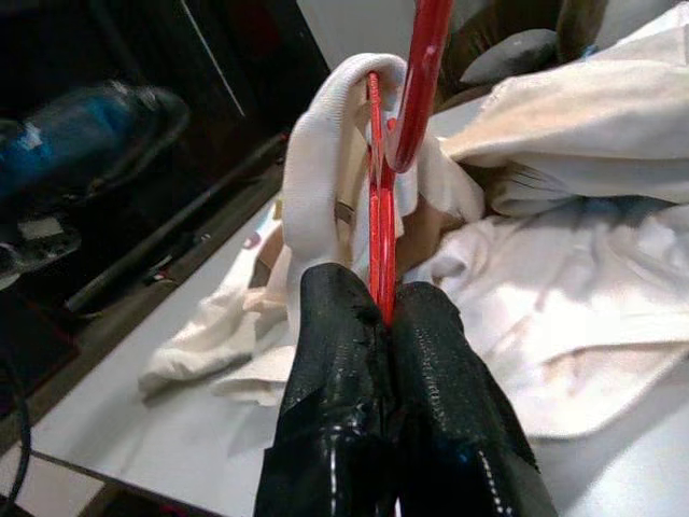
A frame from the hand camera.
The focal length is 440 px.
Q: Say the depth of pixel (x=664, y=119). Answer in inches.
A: 7.7
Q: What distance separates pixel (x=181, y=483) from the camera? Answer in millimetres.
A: 302
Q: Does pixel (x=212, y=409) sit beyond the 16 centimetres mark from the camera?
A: yep
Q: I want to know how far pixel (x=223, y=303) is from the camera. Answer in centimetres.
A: 43.1
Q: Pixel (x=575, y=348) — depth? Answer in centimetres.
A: 20.3
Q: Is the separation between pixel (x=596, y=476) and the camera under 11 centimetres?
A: nope
